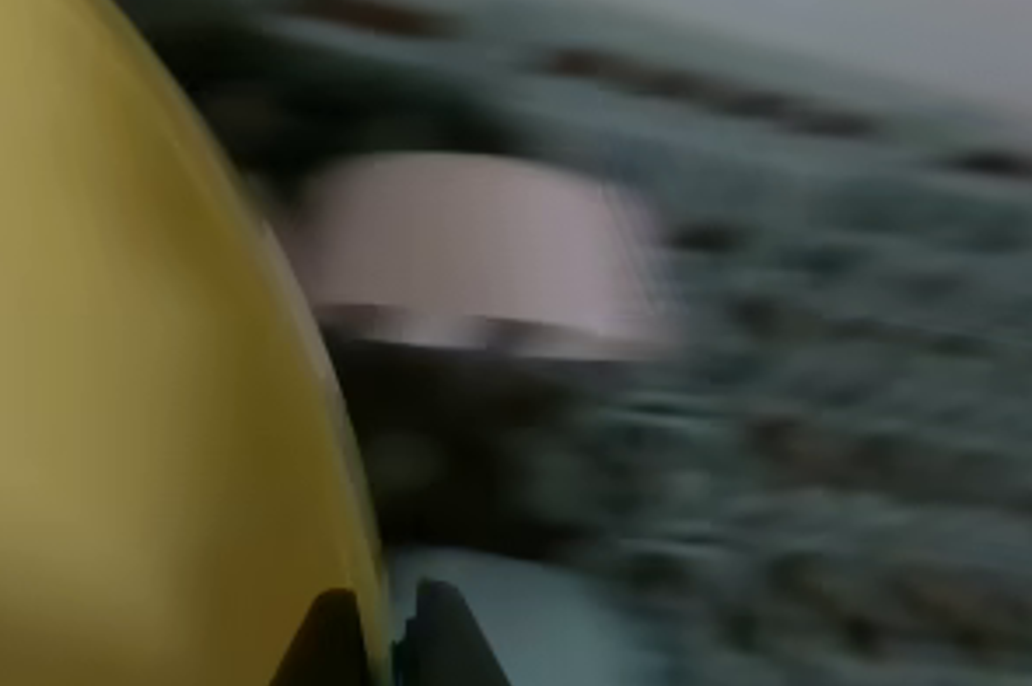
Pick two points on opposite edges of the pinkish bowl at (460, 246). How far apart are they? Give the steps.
Actual span ≈ 6.3 cm
Opposite edges: (473, 343), (493, 155)
Span in pixels = √((493 − 473)² + (343 − 155)²) = 189 px
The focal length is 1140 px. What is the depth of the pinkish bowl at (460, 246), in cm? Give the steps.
Distance from the camera = focal length × actual span ÷ span in pixels = 1140 × 6.3 ÷ 189 = 38.0 cm
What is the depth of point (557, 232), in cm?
36.4
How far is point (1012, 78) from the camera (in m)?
0.540
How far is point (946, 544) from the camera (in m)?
0.478
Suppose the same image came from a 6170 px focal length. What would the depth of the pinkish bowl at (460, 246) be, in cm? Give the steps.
Distance from the camera = focal length × actual span ÷ span in pixels = 6170 × 6.3 ÷ 189 = 205.7 cm
